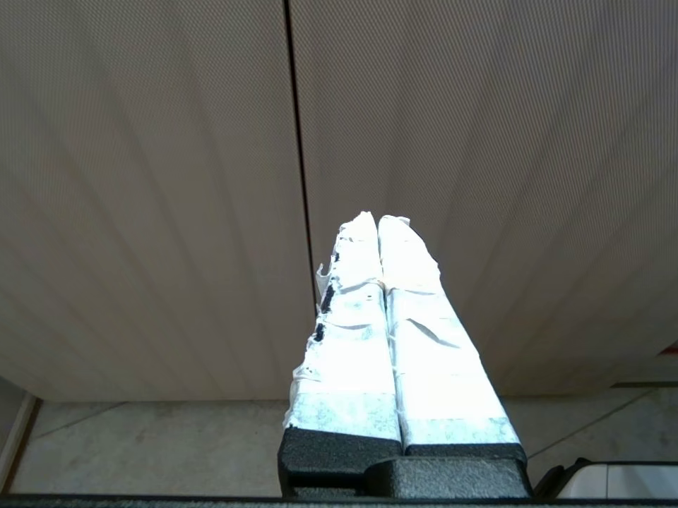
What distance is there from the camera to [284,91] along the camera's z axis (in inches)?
9.36

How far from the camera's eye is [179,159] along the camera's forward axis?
278 mm

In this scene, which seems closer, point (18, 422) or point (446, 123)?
point (446, 123)

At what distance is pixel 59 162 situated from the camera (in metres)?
0.281

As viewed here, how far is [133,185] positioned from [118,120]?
2.08 inches

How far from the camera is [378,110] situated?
0.249 meters

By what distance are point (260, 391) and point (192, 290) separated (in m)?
0.285

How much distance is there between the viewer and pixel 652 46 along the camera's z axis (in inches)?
8.69

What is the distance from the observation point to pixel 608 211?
32.4 centimetres

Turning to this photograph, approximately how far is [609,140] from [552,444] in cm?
57.4

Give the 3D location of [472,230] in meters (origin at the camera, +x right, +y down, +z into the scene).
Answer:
(0.098, -0.018, 0.339)

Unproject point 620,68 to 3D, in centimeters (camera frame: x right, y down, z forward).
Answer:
(14.2, -9.3, 23.0)

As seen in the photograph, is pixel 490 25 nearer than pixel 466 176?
Yes

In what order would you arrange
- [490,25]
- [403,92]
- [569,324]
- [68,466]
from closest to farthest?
[490,25] → [403,92] → [569,324] → [68,466]

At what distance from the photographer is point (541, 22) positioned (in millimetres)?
210

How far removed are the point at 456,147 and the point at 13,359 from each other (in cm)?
57.4

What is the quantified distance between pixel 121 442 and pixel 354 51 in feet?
2.304

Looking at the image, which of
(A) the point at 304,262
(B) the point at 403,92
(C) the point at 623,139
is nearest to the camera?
(B) the point at 403,92

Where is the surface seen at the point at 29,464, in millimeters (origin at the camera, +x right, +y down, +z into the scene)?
(-465, 316, 678)

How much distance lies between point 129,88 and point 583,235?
0.322 m

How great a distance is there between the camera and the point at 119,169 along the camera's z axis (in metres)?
0.285

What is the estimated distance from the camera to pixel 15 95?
24.2cm

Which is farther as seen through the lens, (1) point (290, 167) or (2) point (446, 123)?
(1) point (290, 167)
